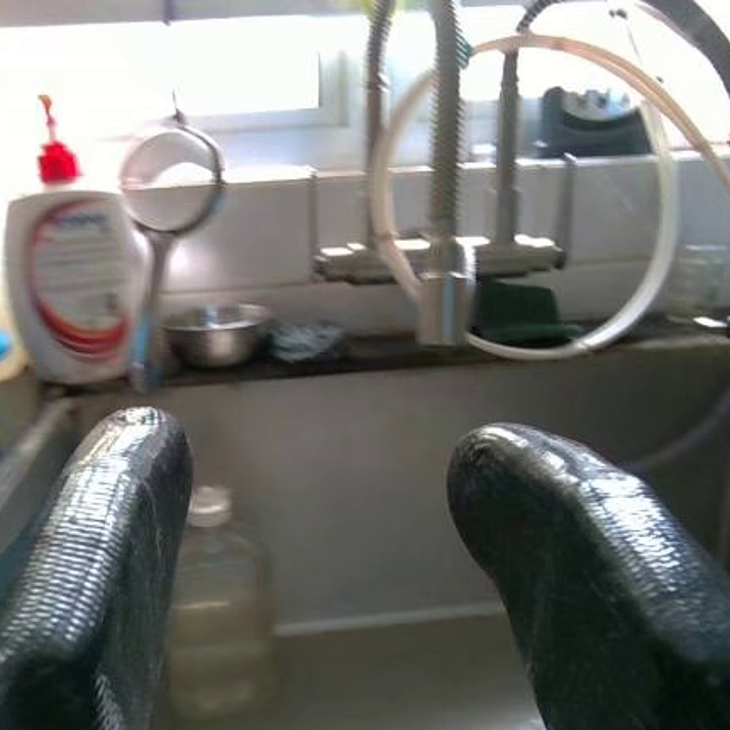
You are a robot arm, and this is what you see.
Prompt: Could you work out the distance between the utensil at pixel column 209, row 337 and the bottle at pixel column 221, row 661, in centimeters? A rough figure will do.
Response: 24 cm.

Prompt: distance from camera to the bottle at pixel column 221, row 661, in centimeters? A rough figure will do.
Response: 49 cm.

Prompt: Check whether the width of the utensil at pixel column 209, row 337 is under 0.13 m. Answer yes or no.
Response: Yes.

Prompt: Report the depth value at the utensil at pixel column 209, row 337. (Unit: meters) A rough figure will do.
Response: 0.49 m.

